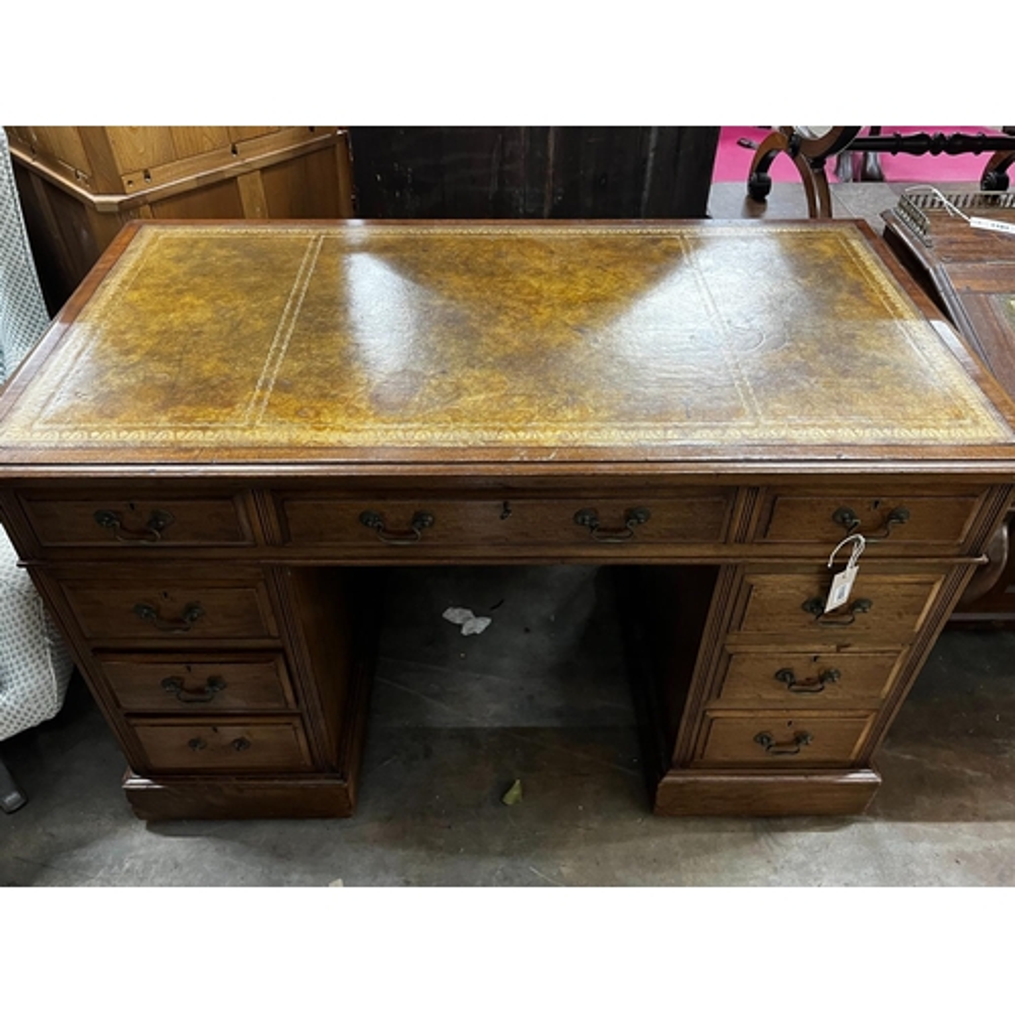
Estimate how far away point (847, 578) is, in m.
1.261
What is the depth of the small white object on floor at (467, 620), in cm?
212.9
